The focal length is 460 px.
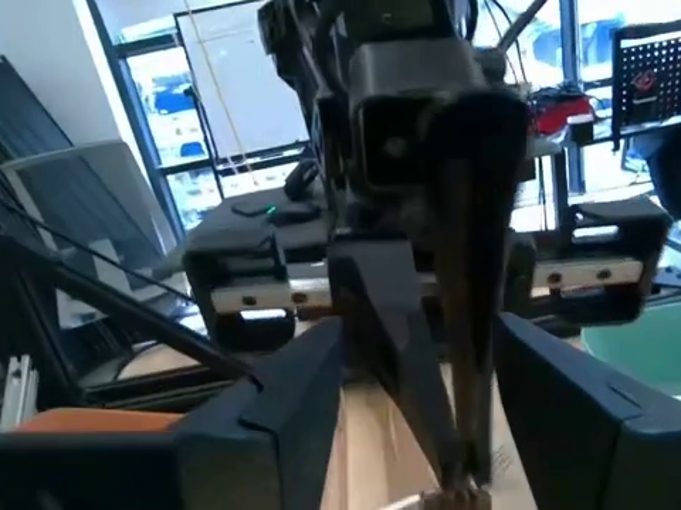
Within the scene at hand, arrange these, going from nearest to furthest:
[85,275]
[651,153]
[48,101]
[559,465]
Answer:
[559,465] < [85,275] < [651,153] < [48,101]

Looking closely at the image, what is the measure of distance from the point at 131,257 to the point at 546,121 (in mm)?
2020

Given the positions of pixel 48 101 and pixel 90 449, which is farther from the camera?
pixel 48 101

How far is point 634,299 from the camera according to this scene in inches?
7.13

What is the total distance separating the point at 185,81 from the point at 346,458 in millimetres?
3309

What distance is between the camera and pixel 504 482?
346mm

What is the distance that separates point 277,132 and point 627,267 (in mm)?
2868

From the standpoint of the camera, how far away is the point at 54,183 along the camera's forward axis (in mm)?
1788

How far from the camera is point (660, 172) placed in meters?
2.24

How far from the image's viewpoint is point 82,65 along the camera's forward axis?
9.915ft

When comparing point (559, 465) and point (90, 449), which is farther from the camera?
point (559, 465)

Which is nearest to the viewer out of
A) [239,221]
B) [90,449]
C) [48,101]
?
[90,449]

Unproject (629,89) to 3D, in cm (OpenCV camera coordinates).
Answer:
(119.7, -68.7, 180.8)

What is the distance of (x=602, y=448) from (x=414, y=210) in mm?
124

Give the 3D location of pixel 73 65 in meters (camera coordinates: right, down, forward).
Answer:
(-1.672, -1.189, 3.003)

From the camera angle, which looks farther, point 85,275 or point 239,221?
point 239,221

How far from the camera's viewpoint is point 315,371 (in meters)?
0.07

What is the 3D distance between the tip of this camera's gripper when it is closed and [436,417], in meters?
0.03

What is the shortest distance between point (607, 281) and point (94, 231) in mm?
2021

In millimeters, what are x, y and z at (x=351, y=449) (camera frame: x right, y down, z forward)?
(10, 177, 418)

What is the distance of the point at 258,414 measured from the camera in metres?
0.06

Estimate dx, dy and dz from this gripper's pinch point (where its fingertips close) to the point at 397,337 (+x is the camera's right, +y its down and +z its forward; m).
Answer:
(-0.001, 0.007, 0.036)

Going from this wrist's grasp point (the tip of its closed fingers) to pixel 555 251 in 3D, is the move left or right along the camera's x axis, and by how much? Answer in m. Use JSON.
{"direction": "right", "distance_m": 0.068}

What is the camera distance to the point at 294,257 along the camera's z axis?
85.8 cm

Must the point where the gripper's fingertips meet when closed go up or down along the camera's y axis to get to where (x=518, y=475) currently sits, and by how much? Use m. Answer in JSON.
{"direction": "down", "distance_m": 0.154}

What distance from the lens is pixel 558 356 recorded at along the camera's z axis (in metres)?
0.08

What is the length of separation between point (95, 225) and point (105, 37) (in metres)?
1.93
